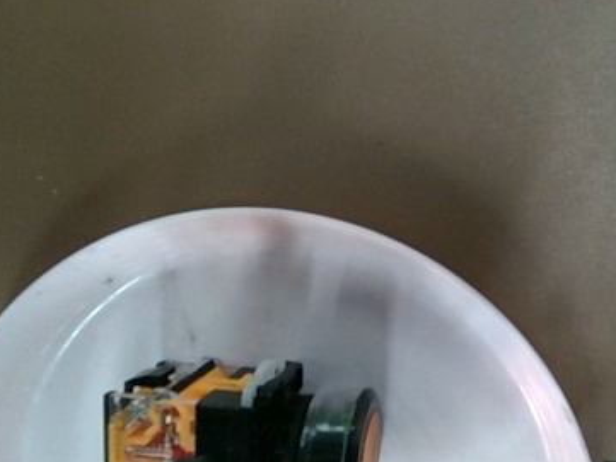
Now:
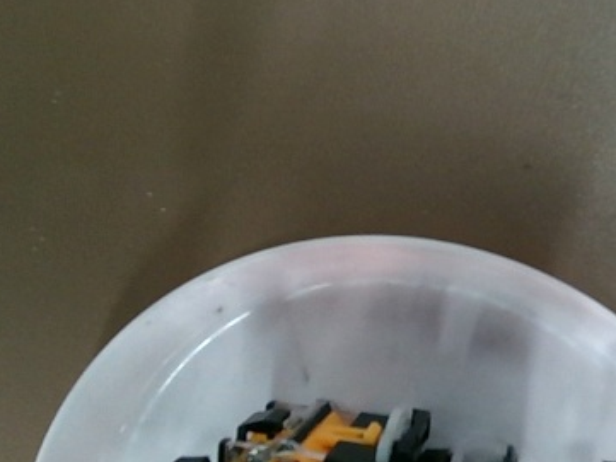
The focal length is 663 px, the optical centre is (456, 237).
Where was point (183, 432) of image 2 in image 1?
[83, 391]
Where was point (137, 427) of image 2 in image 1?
[38, 388]
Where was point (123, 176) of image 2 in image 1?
[16, 160]
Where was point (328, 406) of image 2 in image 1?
[212, 363]
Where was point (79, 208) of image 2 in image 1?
out of view
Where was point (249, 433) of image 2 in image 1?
[136, 387]
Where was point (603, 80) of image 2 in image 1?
[447, 66]
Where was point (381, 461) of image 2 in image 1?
[246, 403]
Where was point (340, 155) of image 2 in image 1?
[215, 137]
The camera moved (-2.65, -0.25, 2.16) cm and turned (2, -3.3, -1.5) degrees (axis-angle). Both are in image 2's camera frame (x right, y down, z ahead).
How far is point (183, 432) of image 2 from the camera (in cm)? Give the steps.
In image 1: (83, 391)
Lens distortion: small
Corrected for the turn = (83, 391) rotated by (-2, 3.3, 1.5) degrees = (125, 401)
Disparity in x = 125 − 183 = -58 px
Pixels from centre = 125 − 456 = -331 px
Depth = (focal length × move right − pixels from centre × move ahead) / disparity = (663 × (-2.65) − (-331) × 2.16) / (-58) = (-1756.95 − (-714.96)) / (-58) = -1041.99 / (-58) = 18.0 cm
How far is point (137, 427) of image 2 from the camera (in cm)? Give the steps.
In image 1: (38, 388)
Lens distortion: small
Corrected for the turn = (38, 388) rotated by (-2, 3.3, 1.5) degrees = (82, 397)
Disparity in x = 82 − 137 = -55 px
Pixels from centre = 82 − 456 = -374 px
Depth = (focal length × move right − pixels from centre × move ahead) / disparity = (663 × (-2.65) − (-374) × 2.16) / (-55) = (-1756.95 − (-807.84)) / (-55) = -949.11 / (-55) = 17.3 cm
